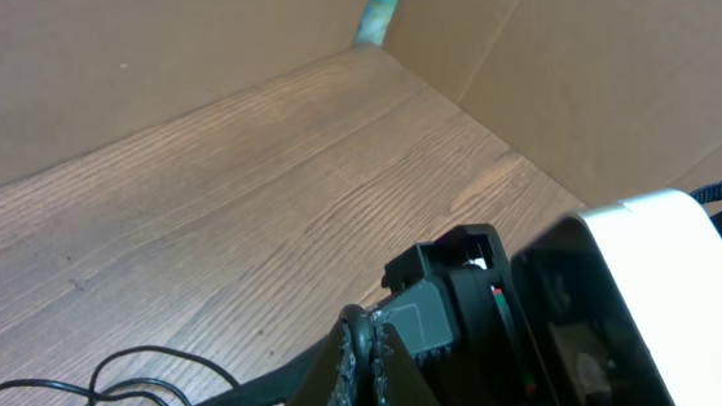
**Question:** How far do you reckon the spot at pixel (362, 260) is from the spot at pixel (672, 376) (cm)? Reply in plain English.
**Answer:** ~50.8 centimetres

**Question:** Depth order question: does the spot at pixel (672, 376) come after the spot at pixel (500, 73) going away from the camera?
**Answer:** no

**Question:** Estimate, in the real 3D scene, the distance from the spot at pixel (100, 264) to the spot at pixel (220, 234). Give it in cm. Reply in plain English.
**Answer:** Looks like 13.1 centimetres.

